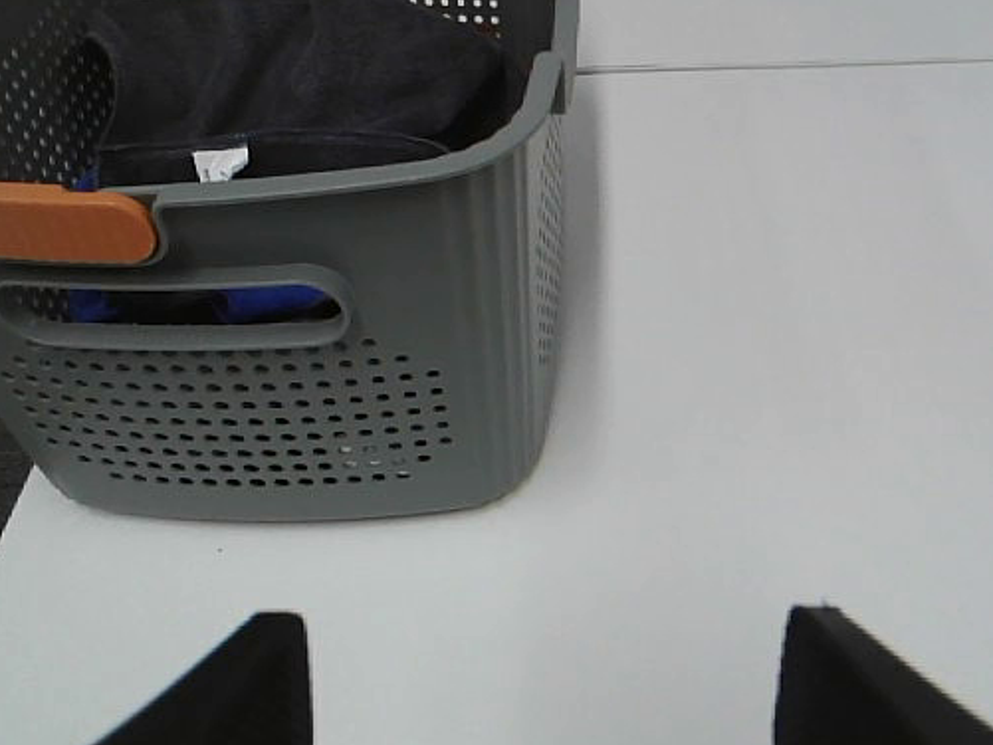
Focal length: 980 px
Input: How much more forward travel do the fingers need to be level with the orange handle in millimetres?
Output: Approximately 198 mm.
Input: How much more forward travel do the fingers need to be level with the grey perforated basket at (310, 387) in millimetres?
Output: Approximately 247 mm.
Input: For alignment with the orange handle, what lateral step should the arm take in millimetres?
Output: It comes to 149 mm to the left.
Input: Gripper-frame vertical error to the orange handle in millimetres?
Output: Approximately 25 mm up.
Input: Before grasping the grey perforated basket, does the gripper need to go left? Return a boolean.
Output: True
